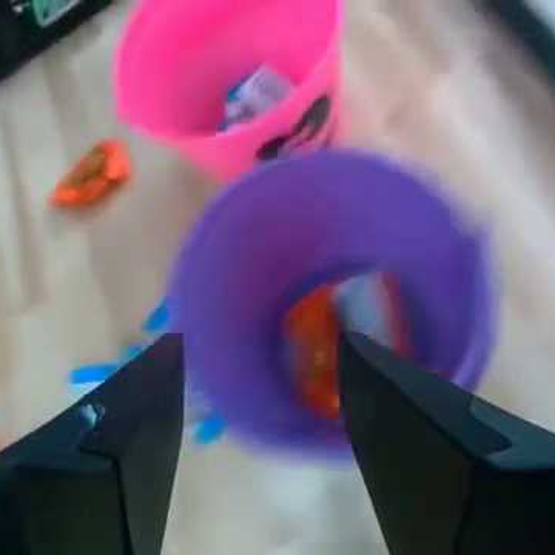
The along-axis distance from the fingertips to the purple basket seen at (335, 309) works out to 19.3 centimeters.
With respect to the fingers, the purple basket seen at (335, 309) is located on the right.
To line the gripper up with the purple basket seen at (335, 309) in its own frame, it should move 5.8 centimeters right and 7.4 centimeters down.
